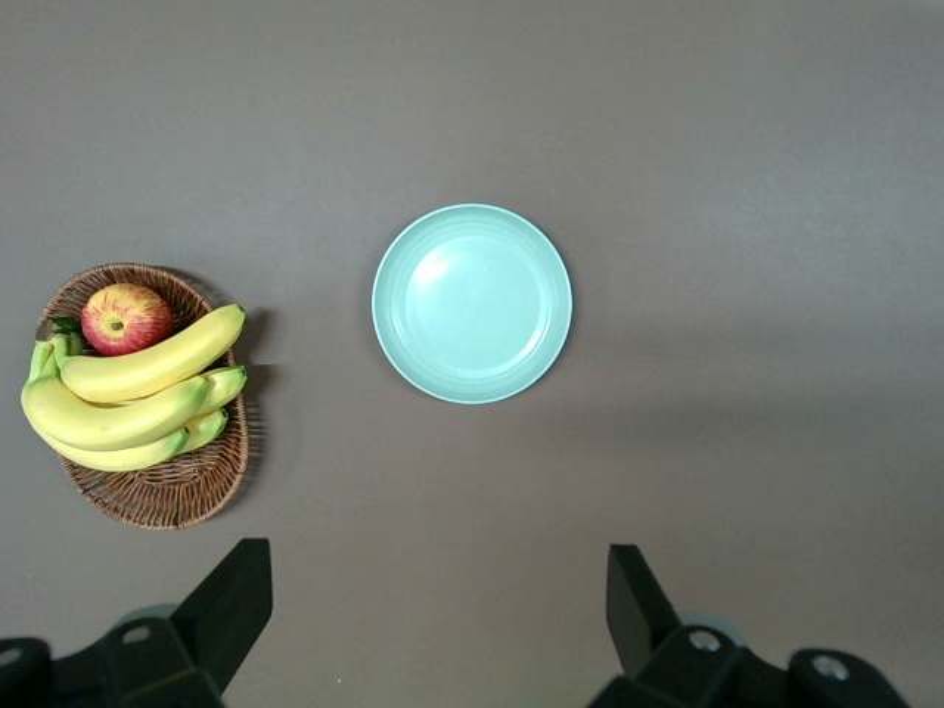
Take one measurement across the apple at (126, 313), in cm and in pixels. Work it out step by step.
Real size ~ 6.5 cm
Edges: (126, 283), (126, 353)
Apparent size = 353 - 283 = 70 px
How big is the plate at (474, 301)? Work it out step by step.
Real size ~ 19.8 cm
Edges: (472, 204), (472, 403)
Apparent size = 403 - 204 = 199 px
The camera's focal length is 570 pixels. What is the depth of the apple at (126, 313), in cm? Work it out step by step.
Distance = focal length * real size / apparent size = 570 * 6.5 / 70 = 52.9 cm
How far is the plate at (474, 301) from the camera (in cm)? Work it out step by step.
Distance = focal length * real size / apparent size = 570 * 19.8 / 199 = 56.7 cm
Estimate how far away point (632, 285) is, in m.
0.585
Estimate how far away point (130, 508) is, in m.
0.605
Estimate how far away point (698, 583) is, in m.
0.631
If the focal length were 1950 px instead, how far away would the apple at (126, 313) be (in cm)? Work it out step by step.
Distance = focal length * real size / apparent size = 1950 * 6.5 / 70 = 181.1 cm
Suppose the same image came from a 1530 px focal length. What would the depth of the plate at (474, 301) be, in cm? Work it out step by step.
Distance = focal length * real size / apparent size = 1530 * 19.8 / 199 = 152.2 cm
